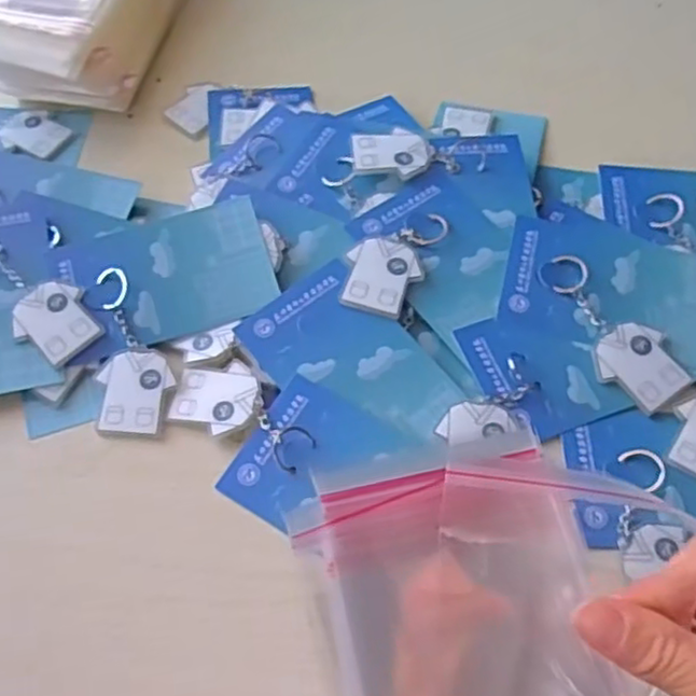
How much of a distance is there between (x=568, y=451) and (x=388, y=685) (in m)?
0.209

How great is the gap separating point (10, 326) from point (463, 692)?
13.33 inches

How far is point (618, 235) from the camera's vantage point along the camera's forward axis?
481mm

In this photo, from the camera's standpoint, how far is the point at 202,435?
0.408m

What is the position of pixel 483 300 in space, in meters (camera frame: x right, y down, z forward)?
(0.081, -0.029, 0.446)

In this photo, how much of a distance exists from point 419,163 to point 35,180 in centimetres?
26.7

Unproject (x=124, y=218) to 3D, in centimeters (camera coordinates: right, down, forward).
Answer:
(-15.2, -8.8, 49.3)

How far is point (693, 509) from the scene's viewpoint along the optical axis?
38.9cm

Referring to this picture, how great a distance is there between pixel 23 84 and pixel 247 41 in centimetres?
19.0

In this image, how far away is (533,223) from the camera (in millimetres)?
472

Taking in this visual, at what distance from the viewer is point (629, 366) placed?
1.397 ft

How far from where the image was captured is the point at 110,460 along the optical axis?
15.73 inches

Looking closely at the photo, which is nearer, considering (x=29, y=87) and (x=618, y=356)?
(x=618, y=356)

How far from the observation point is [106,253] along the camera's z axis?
45.6 cm

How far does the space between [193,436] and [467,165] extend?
25.5 cm

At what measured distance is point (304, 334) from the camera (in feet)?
1.417

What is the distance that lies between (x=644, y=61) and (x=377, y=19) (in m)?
0.227

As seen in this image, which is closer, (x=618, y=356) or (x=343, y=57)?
(x=618, y=356)

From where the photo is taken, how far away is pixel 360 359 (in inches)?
16.66

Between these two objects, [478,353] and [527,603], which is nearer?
[527,603]

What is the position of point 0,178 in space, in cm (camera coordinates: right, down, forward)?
(-24.4, -11.9, 50.7)

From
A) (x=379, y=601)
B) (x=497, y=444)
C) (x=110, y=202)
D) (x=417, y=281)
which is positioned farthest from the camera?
(x=110, y=202)

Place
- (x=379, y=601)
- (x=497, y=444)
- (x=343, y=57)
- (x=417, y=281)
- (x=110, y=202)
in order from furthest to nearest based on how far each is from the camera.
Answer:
(x=343, y=57), (x=110, y=202), (x=417, y=281), (x=497, y=444), (x=379, y=601)
